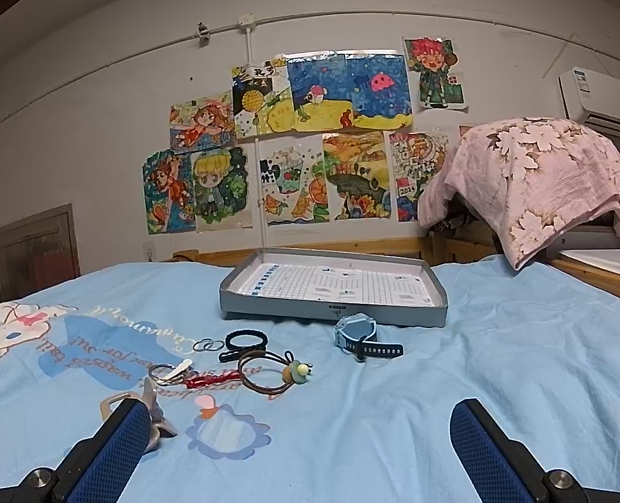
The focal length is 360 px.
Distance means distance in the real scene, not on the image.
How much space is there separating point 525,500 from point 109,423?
108mm

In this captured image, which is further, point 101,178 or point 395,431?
point 101,178

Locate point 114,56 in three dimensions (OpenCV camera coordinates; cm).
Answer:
(-99.3, -107.3, 146.6)

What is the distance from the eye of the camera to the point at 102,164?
1524 mm

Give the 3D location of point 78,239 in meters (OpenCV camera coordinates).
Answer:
(-1.191, -0.099, 1.573)

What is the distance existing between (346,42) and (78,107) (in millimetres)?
1388

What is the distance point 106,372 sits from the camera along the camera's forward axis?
0.334 m

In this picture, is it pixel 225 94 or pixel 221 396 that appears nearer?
pixel 221 396

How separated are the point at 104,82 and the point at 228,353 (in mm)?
1771

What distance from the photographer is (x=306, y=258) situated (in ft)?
2.481

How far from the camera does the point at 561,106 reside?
1329 millimetres

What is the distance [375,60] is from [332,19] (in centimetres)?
28.6

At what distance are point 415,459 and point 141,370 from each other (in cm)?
31.8

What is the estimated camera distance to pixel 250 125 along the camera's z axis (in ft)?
4.779

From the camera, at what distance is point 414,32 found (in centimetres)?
135.9

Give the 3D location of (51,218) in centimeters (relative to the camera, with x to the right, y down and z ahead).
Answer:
(-140.0, -23.7, 157.6)

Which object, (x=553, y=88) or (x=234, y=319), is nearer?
(x=234, y=319)

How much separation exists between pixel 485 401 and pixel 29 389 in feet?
1.466

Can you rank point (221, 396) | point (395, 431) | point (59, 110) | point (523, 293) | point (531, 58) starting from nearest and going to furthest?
1. point (395, 431)
2. point (221, 396)
3. point (523, 293)
4. point (531, 58)
5. point (59, 110)

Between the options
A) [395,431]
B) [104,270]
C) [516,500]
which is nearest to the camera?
[516,500]

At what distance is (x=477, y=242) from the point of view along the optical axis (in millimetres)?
1040

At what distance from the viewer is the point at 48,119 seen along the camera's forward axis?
5.006 feet

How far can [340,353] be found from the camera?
0.420 metres
